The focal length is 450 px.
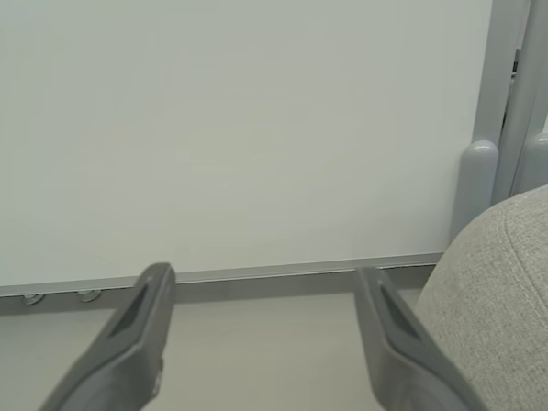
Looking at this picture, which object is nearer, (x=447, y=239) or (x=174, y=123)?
(x=174, y=123)

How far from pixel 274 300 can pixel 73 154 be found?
1.170 ft

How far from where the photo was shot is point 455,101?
51.9cm

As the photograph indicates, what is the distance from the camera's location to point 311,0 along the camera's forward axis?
0.471 m

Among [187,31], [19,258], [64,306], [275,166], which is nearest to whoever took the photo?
[187,31]

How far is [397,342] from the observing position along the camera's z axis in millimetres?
83

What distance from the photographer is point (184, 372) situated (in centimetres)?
59.9

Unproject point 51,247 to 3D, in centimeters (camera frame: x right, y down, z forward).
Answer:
(-31.9, 5.8, 63.0)

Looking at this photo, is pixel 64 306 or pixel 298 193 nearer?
pixel 298 193

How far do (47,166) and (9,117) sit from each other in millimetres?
68

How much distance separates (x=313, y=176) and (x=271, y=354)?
25.1 cm

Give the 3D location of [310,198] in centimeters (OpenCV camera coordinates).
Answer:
(4.6, -0.8, 58.3)

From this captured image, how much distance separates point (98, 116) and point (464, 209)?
45.0cm

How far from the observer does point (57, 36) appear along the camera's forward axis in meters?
0.487

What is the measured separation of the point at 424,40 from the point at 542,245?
316 millimetres

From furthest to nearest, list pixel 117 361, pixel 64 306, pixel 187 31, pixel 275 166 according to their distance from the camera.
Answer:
1. pixel 64 306
2. pixel 275 166
3. pixel 187 31
4. pixel 117 361

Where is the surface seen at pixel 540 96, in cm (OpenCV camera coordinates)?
(28.1, -11.3, 51.0)

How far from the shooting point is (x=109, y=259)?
25.14 inches

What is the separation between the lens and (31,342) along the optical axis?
2.226 feet

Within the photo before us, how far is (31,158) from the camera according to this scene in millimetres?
558

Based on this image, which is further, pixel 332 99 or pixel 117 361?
pixel 332 99

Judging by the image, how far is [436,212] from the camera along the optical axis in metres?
0.591

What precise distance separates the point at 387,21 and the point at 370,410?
42.6 cm
